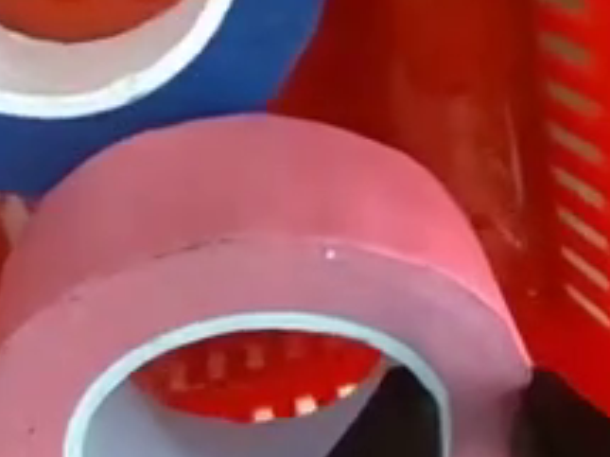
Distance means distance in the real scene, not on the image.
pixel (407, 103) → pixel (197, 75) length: 42 mm.
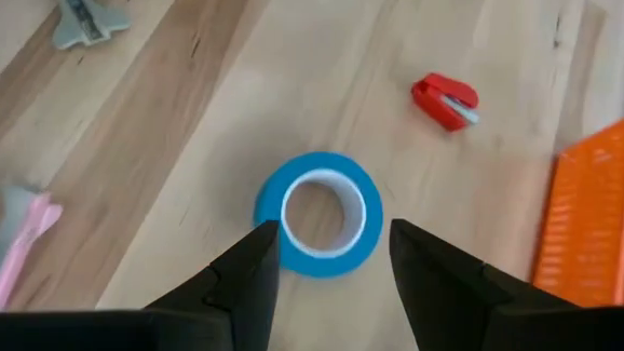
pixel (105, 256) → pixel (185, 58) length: 107 mm.
